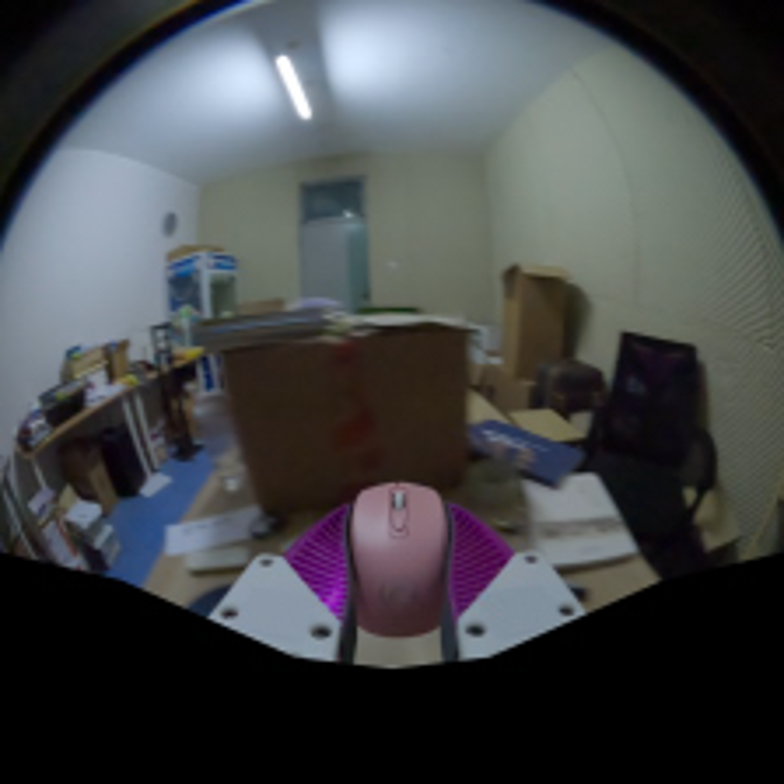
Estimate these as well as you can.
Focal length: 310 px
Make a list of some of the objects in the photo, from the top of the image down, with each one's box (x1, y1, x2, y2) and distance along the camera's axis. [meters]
- door: [301, 217, 368, 312]; 3.455 m
- blue white display cabinet: [168, 252, 238, 392]; 2.715 m
- large brown cardboard box: [500, 266, 567, 378]; 1.863 m
- large brown cardboard box: [224, 326, 469, 514]; 0.480 m
- large brown cardboard box: [480, 364, 536, 413]; 2.229 m
- open white book: [522, 472, 637, 567]; 0.409 m
- white paper sheet: [140, 472, 172, 497]; 1.675 m
- white paper sheet: [164, 508, 259, 556]; 0.463 m

